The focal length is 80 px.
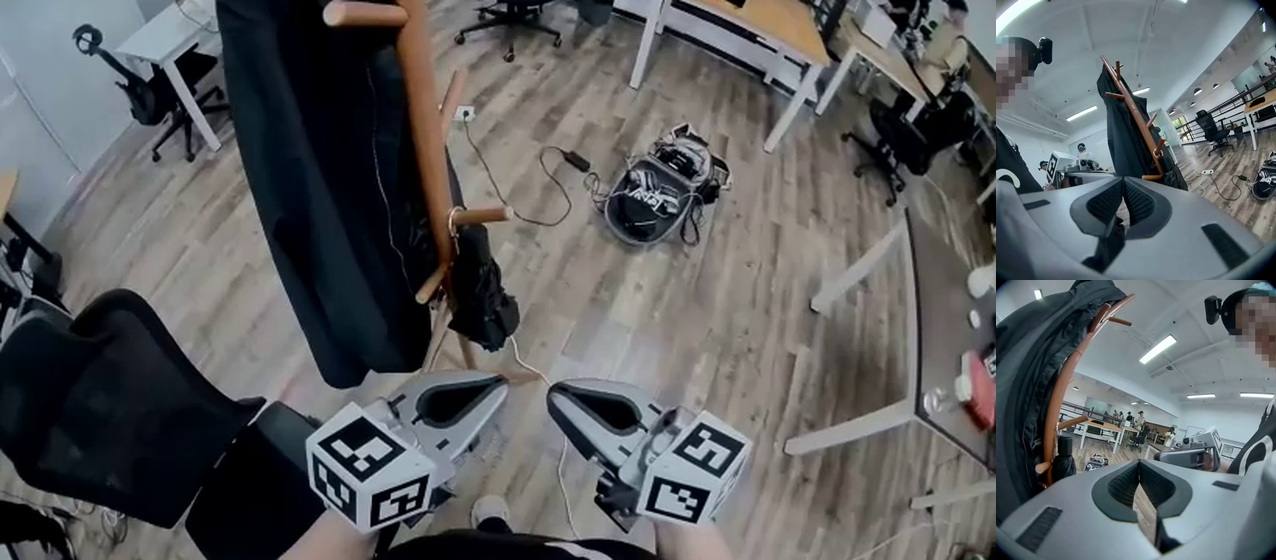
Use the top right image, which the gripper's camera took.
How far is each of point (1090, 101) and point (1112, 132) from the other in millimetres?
3752

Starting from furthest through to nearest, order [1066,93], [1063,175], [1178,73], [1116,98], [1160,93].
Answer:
[1160,93] > [1178,73] > [1066,93] > [1116,98] > [1063,175]

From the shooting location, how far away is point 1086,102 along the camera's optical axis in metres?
3.071

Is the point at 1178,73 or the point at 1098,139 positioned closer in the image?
the point at 1178,73

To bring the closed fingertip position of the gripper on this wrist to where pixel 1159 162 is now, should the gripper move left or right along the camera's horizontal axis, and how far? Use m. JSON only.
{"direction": "right", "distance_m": 0.109}

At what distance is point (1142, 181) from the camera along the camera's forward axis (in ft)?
0.295

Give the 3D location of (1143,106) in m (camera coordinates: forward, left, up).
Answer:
(0.450, -0.044, 0.190)

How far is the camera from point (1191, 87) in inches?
105.05

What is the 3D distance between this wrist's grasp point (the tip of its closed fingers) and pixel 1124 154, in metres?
0.239

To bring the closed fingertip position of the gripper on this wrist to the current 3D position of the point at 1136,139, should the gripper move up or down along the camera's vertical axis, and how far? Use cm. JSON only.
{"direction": "up", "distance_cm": 5.5}

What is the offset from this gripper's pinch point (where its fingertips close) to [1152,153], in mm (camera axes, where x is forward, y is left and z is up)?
(226, -85, -3)

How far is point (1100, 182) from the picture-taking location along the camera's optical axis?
80 millimetres

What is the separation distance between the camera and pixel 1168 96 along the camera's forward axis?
3.832m

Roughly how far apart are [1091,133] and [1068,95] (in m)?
1.922

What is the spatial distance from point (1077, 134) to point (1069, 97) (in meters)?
1.786

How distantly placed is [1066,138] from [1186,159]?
5.188 metres

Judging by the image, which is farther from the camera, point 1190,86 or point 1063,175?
point 1190,86

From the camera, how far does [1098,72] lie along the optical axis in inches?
84.15

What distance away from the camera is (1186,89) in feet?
8.744

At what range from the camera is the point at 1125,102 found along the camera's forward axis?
353mm

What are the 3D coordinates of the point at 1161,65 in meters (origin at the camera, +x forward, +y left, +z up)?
(2.702, -1.173, 3.092)

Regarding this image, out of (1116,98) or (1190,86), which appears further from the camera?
(1190,86)

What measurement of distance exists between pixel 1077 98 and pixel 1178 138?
5.112 meters

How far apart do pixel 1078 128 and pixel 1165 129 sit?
458.9 centimetres

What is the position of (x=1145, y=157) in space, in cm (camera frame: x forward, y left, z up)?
(35.4, -4.2, -7.4)

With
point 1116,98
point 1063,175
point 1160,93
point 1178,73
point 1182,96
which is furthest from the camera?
point 1160,93

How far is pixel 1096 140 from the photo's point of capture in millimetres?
3569
